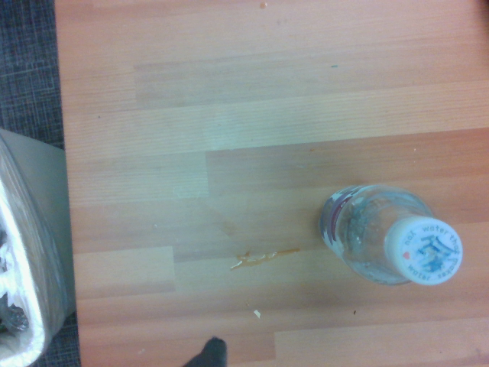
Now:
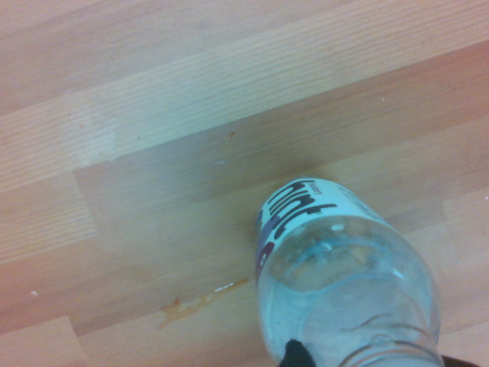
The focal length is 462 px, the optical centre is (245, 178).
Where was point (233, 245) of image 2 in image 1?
[295, 223]
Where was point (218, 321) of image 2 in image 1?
[273, 275]
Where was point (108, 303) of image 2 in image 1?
[203, 244]
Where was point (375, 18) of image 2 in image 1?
[418, 99]
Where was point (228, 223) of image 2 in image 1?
[296, 208]
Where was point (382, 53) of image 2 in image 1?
[419, 121]
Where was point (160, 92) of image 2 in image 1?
[273, 114]
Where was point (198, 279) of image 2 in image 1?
[266, 242]
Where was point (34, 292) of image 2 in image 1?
[155, 225]
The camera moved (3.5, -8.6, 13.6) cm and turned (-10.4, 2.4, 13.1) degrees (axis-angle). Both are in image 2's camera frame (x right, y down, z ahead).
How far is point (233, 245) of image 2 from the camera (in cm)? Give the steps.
Match in image 1: (295, 223)
Lens distortion: small
Corrected for the turn = (295, 223) rotated by (10.4, -2.4, -13.1) degrees = (275, 129)
Parallax in y = 129 - 245 = -116 px
Pixels from centre = 129 - 178 = -49 px
Depth = (focal length * move down - pixels from centre * move ahead) / parallax = (462 * (-8.6) - (-49) * 13.6) / (-116) = (-3973.2 - (-666.4)) / (-116) = -3306.8 / (-116) = 28.5 cm
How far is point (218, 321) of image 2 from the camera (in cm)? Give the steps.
Match in image 1: (273, 275)
Lens distortion: small
Corrected for the turn = (273, 275) rotated by (10.4, -2.4, -13.1) degrees = (265, 184)
Parallax in y = 184 - 321 = -137 px
Pixels from centre = 184 - 178 = 6 px
Depth = (focal length * move down - pixels from centre * move ahead) / parallax = (462 * (-8.6) - 6 * 13.6) / (-137) = (-3973.2 - 81.6) / (-137) = -4054.8 / (-137) = 29.6 cm
